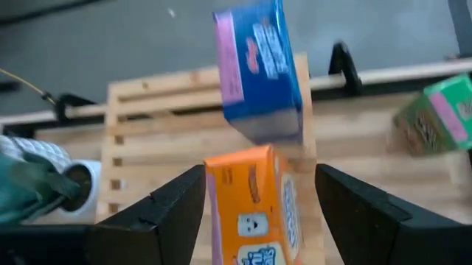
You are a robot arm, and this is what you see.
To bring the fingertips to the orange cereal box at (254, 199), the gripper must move 0.4 centimeters left, 1.1 centimeters down and 0.4 centimeters back.
